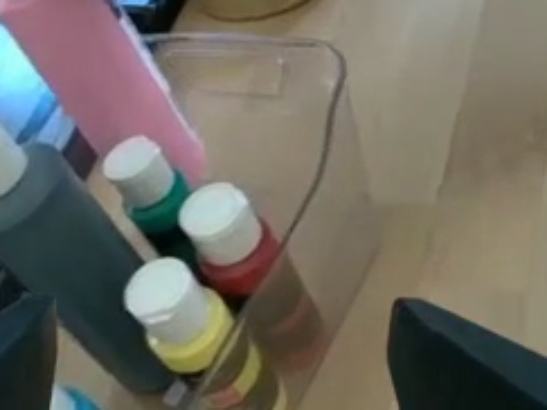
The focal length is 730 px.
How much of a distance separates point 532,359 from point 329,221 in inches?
9.33

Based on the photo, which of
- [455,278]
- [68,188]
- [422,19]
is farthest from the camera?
[422,19]

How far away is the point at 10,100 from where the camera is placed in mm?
2313

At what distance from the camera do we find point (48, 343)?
9.5 centimetres

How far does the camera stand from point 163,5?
57.8 cm

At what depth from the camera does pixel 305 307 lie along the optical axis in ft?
1.045

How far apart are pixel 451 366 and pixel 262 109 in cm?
39.8

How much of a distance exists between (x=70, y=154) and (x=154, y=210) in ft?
0.631

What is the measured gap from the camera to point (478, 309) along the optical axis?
0.339 metres

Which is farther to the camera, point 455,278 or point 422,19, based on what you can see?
point 422,19

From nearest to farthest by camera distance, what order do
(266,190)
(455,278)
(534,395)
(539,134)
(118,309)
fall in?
(534,395) < (118,309) < (455,278) < (539,134) < (266,190)

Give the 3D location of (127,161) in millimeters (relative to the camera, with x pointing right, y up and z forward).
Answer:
(-67, 20, 325)

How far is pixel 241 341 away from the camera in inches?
11.16

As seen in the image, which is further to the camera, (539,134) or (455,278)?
(539,134)

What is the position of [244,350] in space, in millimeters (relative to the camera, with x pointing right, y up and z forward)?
(-13, -57, 289)

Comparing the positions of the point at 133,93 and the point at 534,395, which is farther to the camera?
the point at 133,93

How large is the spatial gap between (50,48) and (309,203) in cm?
12.9

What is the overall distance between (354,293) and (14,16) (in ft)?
0.667

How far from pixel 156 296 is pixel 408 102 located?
23.0 centimetres

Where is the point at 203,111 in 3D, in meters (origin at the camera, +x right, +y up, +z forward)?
(-0.050, 0.064, 0.502)

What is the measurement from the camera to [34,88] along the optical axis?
2.305 metres

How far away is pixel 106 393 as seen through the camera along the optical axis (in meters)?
0.374

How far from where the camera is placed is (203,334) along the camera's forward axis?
0.277 m
